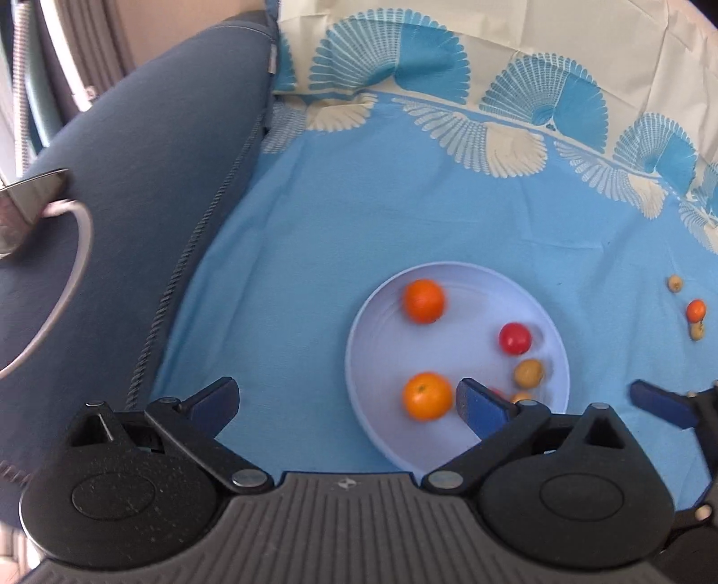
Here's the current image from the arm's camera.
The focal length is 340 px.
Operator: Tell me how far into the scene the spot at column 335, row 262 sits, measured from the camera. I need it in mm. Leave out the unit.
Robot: 316
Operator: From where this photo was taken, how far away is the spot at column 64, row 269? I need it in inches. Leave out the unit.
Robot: 5.6
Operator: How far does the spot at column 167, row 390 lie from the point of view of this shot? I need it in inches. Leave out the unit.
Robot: 9.5
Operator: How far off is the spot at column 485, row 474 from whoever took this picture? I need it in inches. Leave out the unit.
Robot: 2.4
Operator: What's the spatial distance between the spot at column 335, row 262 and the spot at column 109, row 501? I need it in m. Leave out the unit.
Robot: 0.286
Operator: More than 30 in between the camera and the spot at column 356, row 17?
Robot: no
